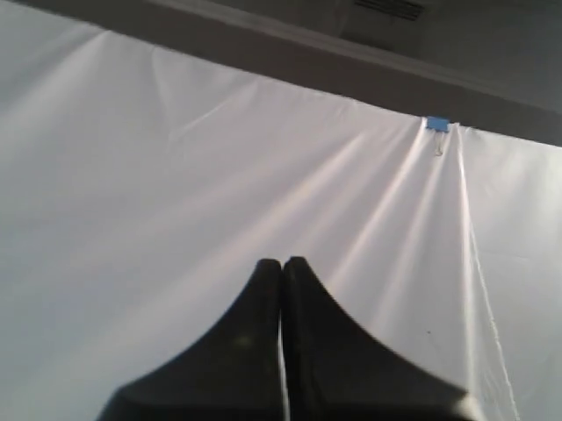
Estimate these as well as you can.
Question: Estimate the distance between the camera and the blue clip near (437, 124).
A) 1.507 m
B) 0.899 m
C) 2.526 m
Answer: B

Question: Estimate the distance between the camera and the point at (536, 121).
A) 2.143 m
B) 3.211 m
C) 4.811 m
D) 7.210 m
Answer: A

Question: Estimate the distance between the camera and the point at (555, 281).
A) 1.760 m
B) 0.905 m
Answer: B

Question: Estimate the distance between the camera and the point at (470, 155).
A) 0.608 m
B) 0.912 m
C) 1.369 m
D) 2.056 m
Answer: B

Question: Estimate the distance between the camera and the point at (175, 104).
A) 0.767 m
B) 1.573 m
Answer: A

